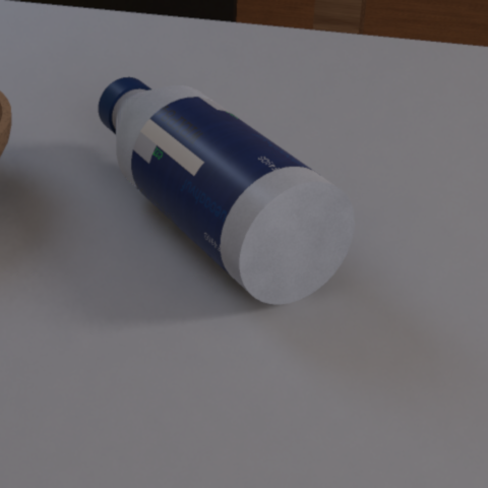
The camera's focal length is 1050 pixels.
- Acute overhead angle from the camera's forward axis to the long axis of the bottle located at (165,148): 33°
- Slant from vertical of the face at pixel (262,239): 0°
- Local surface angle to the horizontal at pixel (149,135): 53°
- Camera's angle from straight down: 59°
